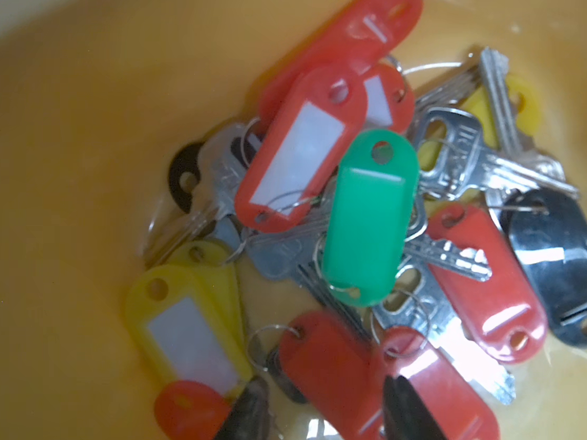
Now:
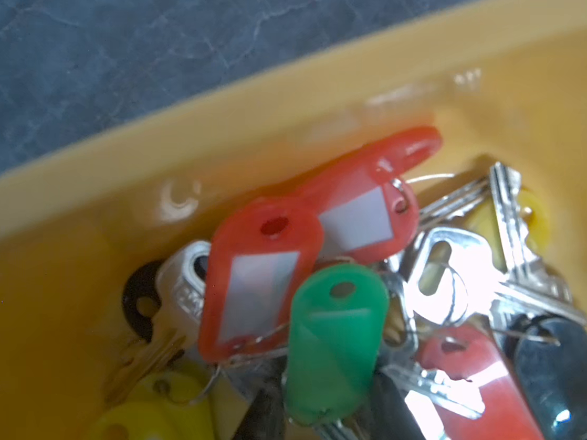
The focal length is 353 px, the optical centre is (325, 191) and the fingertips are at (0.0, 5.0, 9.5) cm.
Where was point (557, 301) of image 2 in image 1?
[548, 176]
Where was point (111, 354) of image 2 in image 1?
[152, 228]
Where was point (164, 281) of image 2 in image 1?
[204, 159]
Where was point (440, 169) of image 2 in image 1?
[433, 59]
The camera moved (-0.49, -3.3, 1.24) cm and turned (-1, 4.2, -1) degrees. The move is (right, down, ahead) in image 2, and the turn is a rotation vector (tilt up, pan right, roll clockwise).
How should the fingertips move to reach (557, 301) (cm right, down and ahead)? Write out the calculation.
In image 1: (548, 176)
Lens distortion: small
With the camera's turn undone = (548, 176) rotated by (1, -4.2, 1) degrees = (514, 174)
Disparity in y = 174 − 301 = -127 px
Pixels from centre = 174 − 191 = -17 px
Depth = (focal length × move down − pixels from centre × move ahead) / disparity = (353 × (-3.3) − (-17) × 1.24) / (-127) = (-1164.9 − (-21.08)) / (-127) = -1143.82 / (-127) = 9.0 cm
Right of the camera ≈ 5.9 cm
Down from the camera ≈ 2.6 cm
From the fingertips = (right, down, depth) − fingertips = (5.9, 2.6, 9.0) − (0.0, 5.0, 9.5) = (5.9, -2.4, -0.5) cm
If I closed now, would that point be between the fingertips? no
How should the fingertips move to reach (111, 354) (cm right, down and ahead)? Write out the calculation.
In image 1: (152, 228)
Lens distortion: small
With the camera's turn undone = (152, 228) rotated by (1, -4.2, 1) degrees = (118, 220)
Disparity in y = 220 − 354 = -134 px
Pixels from centre = 220 − 191 = 29 px
Depth = (focal length × move down − pixels from centre × move ahead) / disparity = (353 × (-3.3) − 29 × 1.24) / (-134) = (-1164.9 − 35.96) / (-134) = -1200.86 / (-134) = 9.0 cm
Right of the camera ≈ -5.5 cm
Down from the camera ≈ 3.9 cm
From the fingertips = (right, down, depth) − fingertips = (-5.5, 3.9, 9.0) − (0.0, 5.0, 9.5) = (-5.5, -1.1, -0.5) cm
If I closed now, would that point be between the fingertips? no
